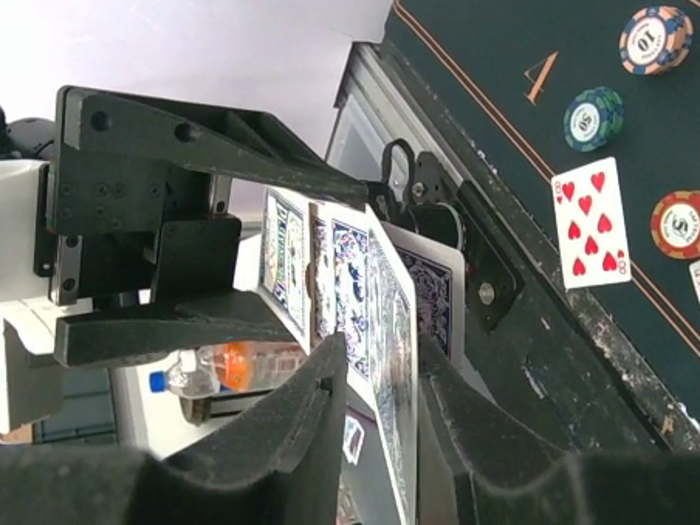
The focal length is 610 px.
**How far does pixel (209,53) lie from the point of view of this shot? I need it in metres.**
0.704 m

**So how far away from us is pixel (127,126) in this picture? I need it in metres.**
0.246 m

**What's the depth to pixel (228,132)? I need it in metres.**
0.292 m

